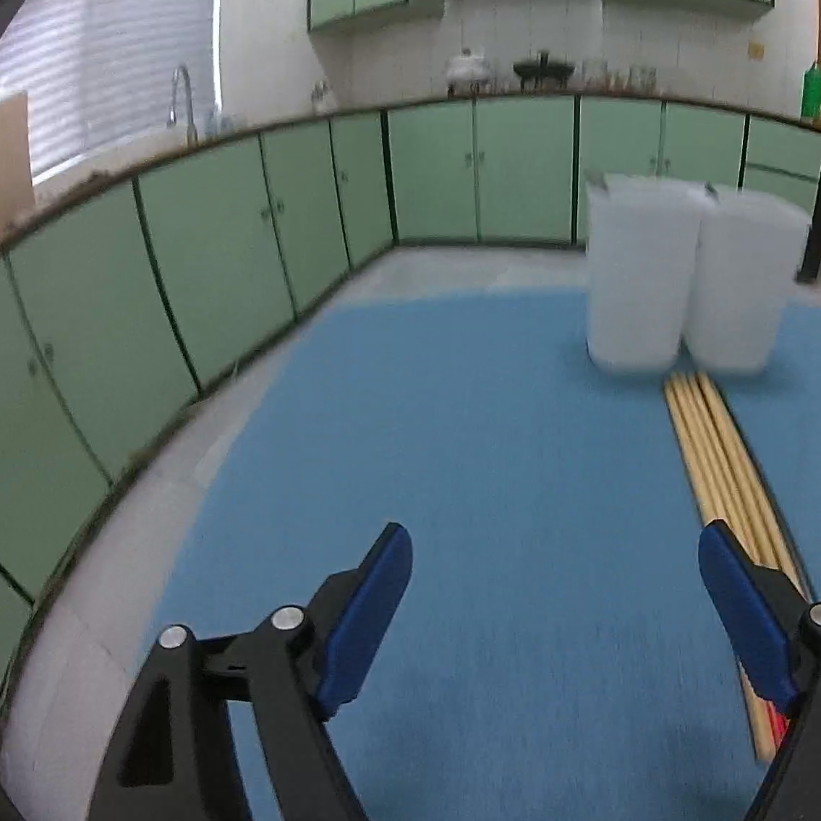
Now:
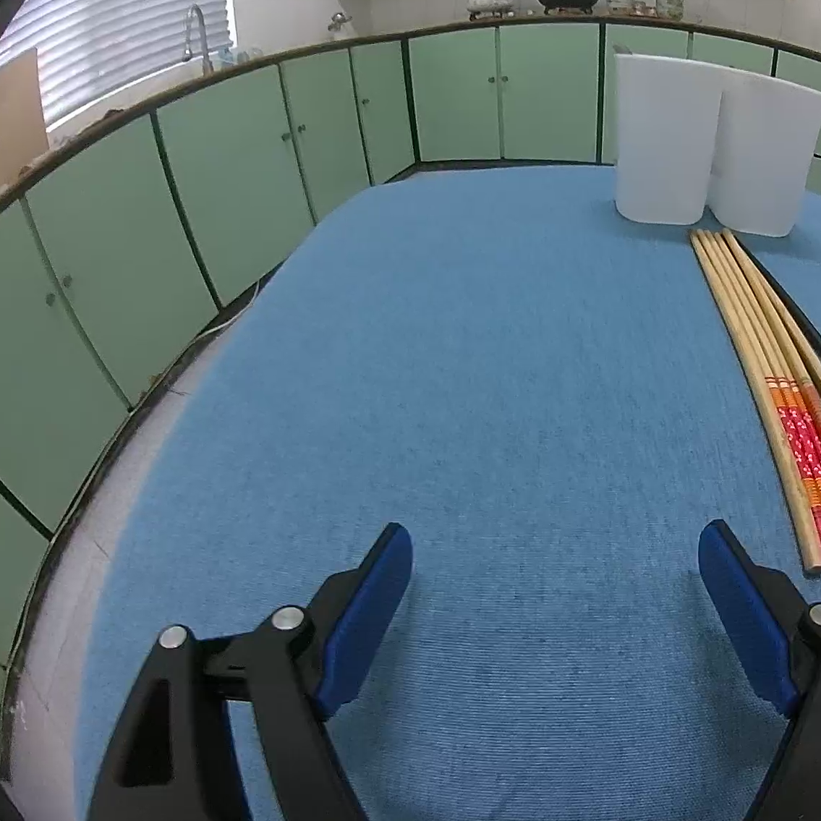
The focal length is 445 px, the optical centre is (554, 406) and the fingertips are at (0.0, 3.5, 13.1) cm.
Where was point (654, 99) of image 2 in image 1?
[630, 244]
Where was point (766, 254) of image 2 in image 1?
[740, 398]
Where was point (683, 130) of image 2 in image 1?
[656, 273]
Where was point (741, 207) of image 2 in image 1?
[715, 341]
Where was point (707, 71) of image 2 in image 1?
[682, 208]
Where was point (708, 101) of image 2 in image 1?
[683, 242]
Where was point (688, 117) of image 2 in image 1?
[661, 259]
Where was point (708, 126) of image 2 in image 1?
[683, 267]
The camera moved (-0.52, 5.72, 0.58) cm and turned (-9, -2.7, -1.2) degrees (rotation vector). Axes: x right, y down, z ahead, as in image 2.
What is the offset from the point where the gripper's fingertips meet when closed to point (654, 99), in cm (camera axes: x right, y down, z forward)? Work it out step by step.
Match in image 1: (630, 244)
Lens distortion: too large to triangulate
Depth ≈ 22.4 cm
Right of the camera ≈ 6.3 cm
Down from the camera ≈ -19.2 cm
Offset = (right, down, depth) − fingertips = (6.3, -19.2, 22.4) − (0.0, 3.5, 13.1) = (6.3, -22.7, 9.3) cm
Is that point where the fingertips would close? no
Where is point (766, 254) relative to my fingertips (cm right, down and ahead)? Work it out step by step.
Match in image 1: (740, 398)
Lens distortion: too large to triangulate
Depth ≈ 26.9 cm
Right of the camera ≈ 14.6 cm
Down from the camera ≈ -10.5 cm
Offset = (right, down, depth) − fingertips = (14.6, -10.5, 26.9) − (0.0, 3.5, 13.1) = (14.6, -14.0, 13.8) cm
Is that point where the fingertips would close? no
